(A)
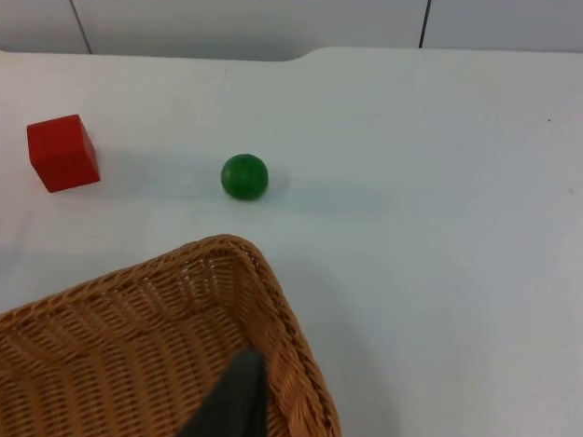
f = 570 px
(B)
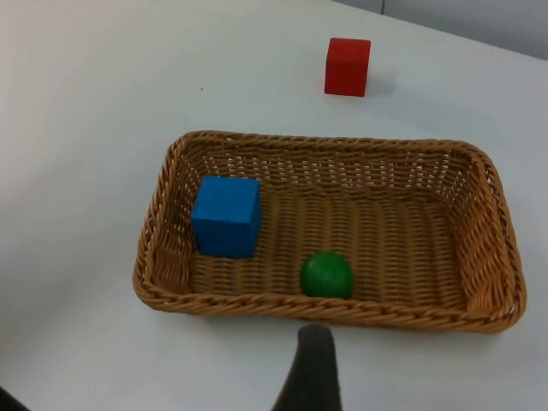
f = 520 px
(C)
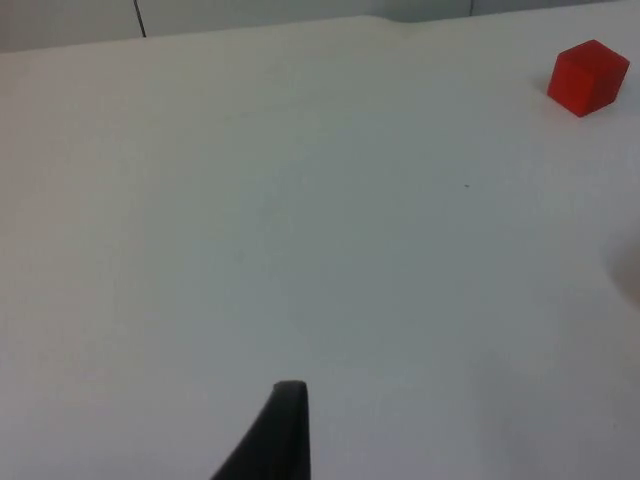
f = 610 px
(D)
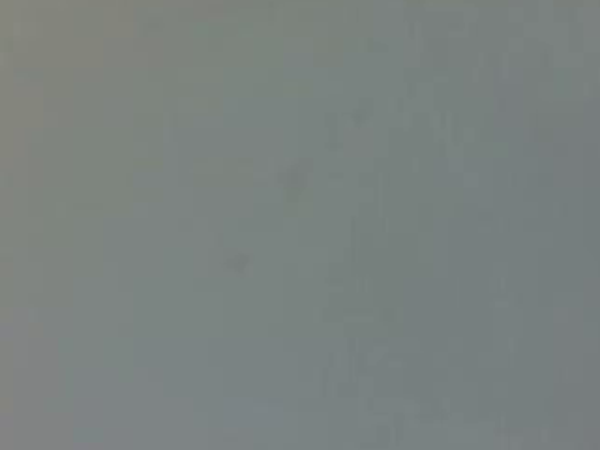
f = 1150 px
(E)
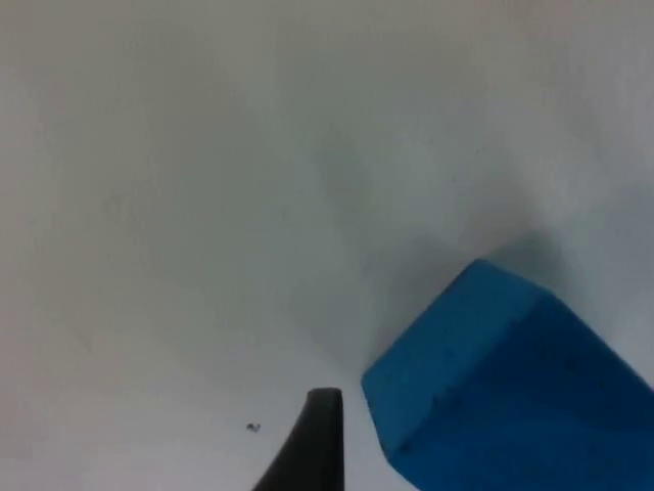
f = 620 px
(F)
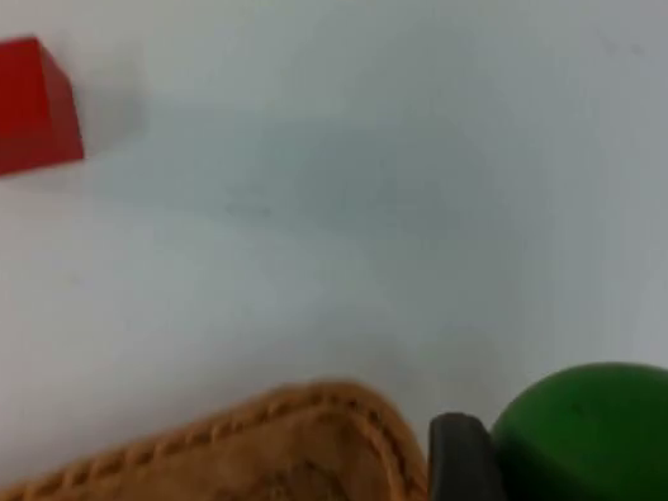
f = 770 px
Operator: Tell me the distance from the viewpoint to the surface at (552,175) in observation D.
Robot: roughly 54.8 centimeters
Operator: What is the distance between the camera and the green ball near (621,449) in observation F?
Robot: roughly 10.6 centimeters
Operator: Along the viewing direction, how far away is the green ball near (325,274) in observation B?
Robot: roughly 40.7 centimeters
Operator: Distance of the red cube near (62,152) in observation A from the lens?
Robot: roughly 52.6 centimeters
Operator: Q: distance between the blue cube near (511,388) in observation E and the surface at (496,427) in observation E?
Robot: roughly 0.9 centimeters
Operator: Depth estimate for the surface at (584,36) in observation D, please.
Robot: roughly 61.7 centimeters
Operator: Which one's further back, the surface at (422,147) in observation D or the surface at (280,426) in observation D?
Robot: the surface at (422,147) in observation D
